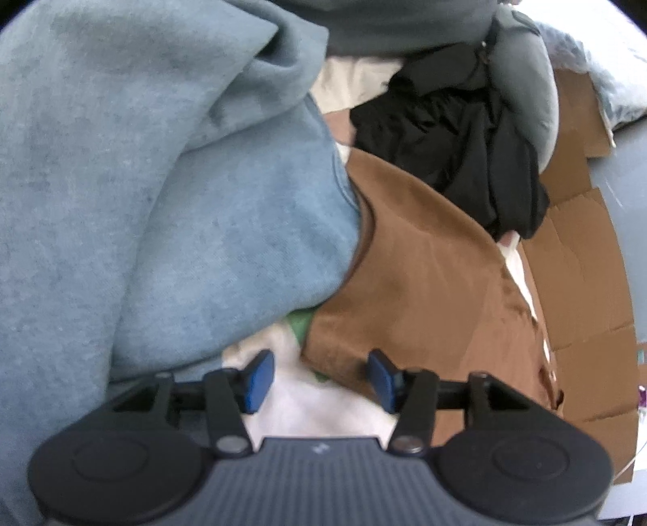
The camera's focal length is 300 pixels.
- How far does the camera sit from the spot at (222, 59)? Answer in a sentence.
- Relative to the camera, the spot at (222, 59) sits at a depth of 93 millimeters.
- How far off is the spot at (522, 131) from whoever took this picture? Answer in a sentence.
- The camera sees the spot at (522, 131) at a depth of 266 millimeters.
- Which is closer: the spot at (461, 340), the spot at (373, 408)? Answer in a sentence.
- Of the spot at (461, 340) and the spot at (373, 408), the camera is closer to the spot at (373, 408).
- What's the distance to the spot at (527, 375) from the camera position? Answer in a sentence.
- The scene depth at the spot at (527, 375) is 326 millimeters.
- Estimate the distance between the camera and the spot at (402, 184). Answer in a sentence.
- From where the picture was taken, the spot at (402, 184) is about 221 millimeters away.
- Guess how far the spot at (475, 121) is from the lens. Answer in a sentence.
- From the viewpoint of this photo, the spot at (475, 121) is 239 millimeters away.
